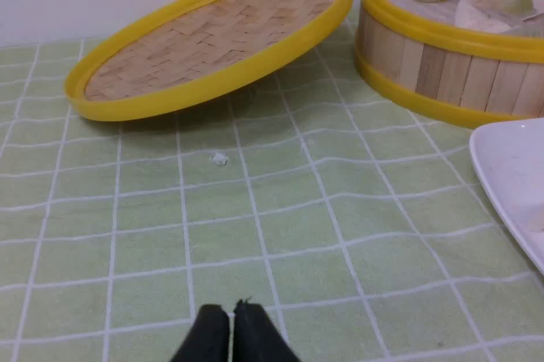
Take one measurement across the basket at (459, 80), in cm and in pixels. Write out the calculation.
Real size ≈ 6.9 cm
Edges: (460, 125), (478, 32)
Size in the image = √((478 − 460)² + (125 − 32)²) = 95 px
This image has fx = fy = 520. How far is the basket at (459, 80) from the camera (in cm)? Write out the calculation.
Distance from the camera = focal length × real size / size in the image = 520 × 6.9 / 95 = 37.8 cm
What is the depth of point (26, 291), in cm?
30.6
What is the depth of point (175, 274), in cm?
31.0
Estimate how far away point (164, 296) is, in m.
0.298
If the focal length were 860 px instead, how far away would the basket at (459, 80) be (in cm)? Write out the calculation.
Distance from the camera = focal length × real size / size in the image = 860 × 6.9 / 95 = 62.5 cm
